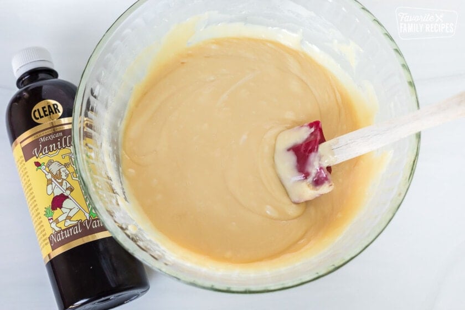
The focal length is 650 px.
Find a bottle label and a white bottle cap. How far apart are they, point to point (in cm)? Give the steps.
Bottle label: at (55, 189), depth ≈ 45.0 cm
White bottle cap: at (30, 60), depth ≈ 45.9 cm
Difference in the image plane ≈ 9.3 cm
Depth difference = 45.9 - 45.0 = 0.9 cm
Total distance = √(difference in the image plane² + depth difference²) = √(9.3² + 0.9²) = 9.3 cm
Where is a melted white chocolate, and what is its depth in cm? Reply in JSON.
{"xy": [234, 150], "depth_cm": 45.4}
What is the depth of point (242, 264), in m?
0.45
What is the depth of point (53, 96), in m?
0.45
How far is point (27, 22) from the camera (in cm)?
51.2
